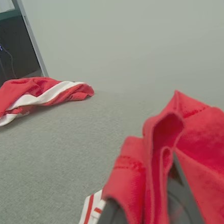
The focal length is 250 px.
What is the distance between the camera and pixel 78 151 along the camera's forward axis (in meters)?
0.330

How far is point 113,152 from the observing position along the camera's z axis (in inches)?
12.06

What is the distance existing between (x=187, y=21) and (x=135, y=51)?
199 mm

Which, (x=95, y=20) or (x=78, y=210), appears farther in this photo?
(x=95, y=20)

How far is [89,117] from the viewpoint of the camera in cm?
43.0

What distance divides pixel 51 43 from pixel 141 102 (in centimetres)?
71.1

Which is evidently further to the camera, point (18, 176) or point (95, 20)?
point (95, 20)

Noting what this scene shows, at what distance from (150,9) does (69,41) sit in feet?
1.225

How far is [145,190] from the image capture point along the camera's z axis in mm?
83

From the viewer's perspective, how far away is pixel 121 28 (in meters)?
0.811

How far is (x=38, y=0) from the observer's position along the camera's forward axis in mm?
997

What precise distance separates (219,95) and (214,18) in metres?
0.199

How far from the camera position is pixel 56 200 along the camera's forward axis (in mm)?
253

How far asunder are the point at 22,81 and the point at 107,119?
25.0 centimetres

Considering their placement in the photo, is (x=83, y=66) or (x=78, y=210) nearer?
(x=78, y=210)

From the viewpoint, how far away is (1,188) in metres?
0.299

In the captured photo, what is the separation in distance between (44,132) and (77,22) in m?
0.612

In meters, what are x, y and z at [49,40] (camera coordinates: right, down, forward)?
(-0.235, -0.271, 1.056)

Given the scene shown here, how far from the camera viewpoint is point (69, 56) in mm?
1025

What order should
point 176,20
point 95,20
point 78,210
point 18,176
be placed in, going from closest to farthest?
1. point 78,210
2. point 18,176
3. point 176,20
4. point 95,20

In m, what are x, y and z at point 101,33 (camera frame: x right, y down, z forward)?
(-0.031, -0.255, 0.873)

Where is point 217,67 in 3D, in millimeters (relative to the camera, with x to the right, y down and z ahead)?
(284, -126, 656)

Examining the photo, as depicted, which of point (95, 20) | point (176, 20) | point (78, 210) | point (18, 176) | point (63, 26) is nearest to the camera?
point (78, 210)
